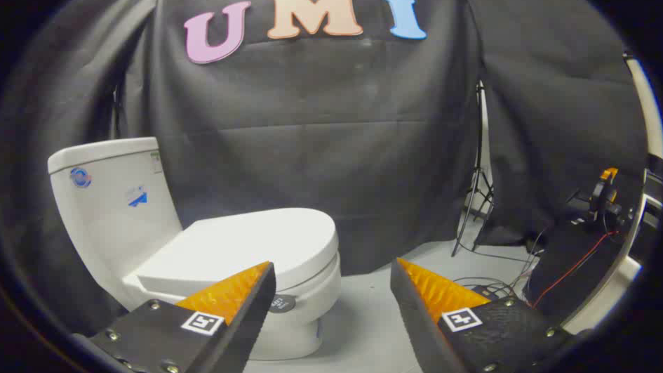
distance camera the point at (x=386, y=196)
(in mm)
874 millimetres
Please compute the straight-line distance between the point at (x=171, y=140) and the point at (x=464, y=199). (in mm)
1382 millimetres
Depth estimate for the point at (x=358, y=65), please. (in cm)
74.3 centimetres
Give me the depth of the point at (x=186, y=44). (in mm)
663 millimetres
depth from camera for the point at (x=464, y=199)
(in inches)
40.3 inches
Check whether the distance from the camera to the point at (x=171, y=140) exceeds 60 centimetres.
yes
